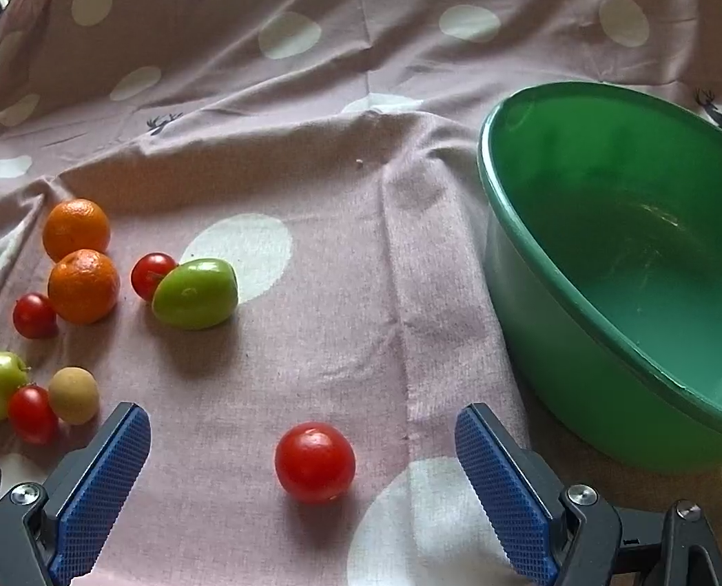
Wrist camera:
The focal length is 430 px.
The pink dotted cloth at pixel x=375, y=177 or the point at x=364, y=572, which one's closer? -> point at x=364, y=572
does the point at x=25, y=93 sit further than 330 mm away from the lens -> yes
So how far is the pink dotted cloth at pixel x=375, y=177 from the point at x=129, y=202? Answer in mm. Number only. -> 173
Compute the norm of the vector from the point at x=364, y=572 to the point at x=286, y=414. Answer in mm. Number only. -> 74
